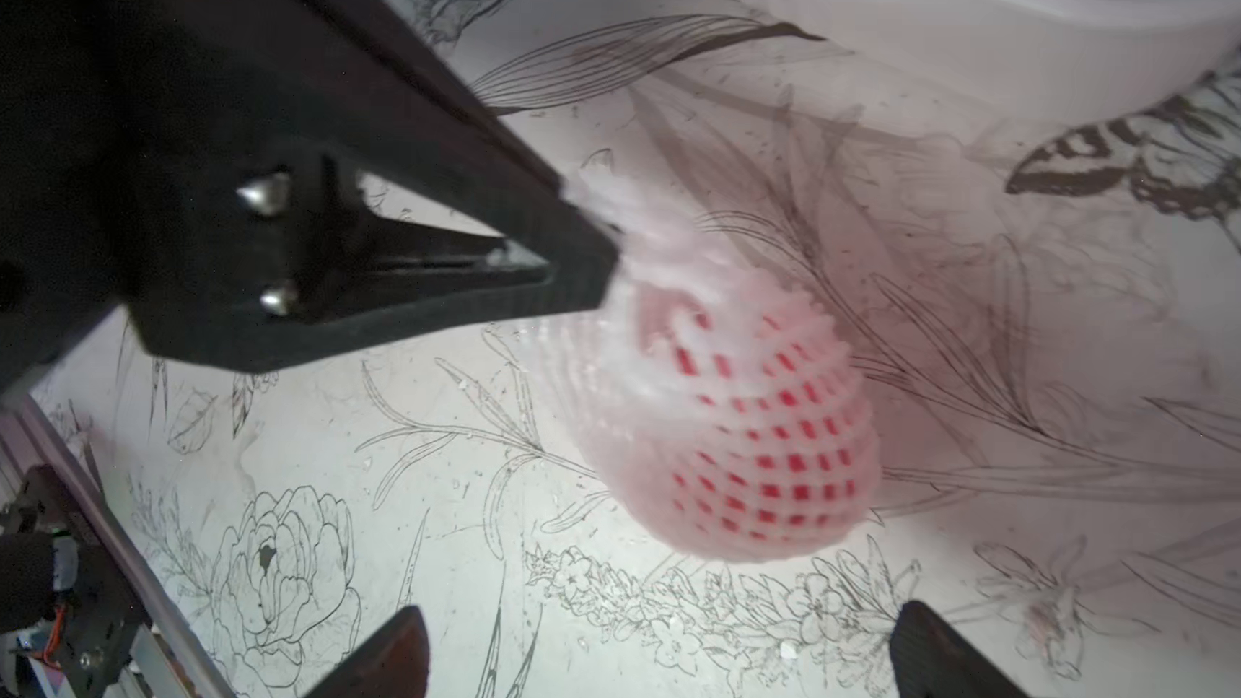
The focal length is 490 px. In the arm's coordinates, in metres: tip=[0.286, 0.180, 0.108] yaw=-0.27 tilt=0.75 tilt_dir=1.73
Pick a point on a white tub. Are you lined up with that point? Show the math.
White tub: at (1067, 27)
Going straight down, the gripper lands at: (756, 555)
Error right in the image ≈ 0.091 m
Error up in the image ≈ 0.125 m
Image right, in the arm's axes = (cos(yaw), sin(yaw)) = (cos(-0.27), sin(-0.27)) = (0.964, -0.267)
Image up, in the arm's axes = (-sin(yaw), cos(yaw)) = (0.267, 0.964)
Move = error right × image right + error up × image up = 0.091 × (0.964, -0.267) + 0.125 × (0.267, 0.964) = (0.121, 0.096) m
Goal = tip + move = (0.286, 0.180) + (0.121, 0.096) = (0.407, 0.276) m
Distance to move = √(0.121² + 0.096²) = 0.154 m
Lined up (within 0.02 m)? 0.154 ≥ 0.02, so no
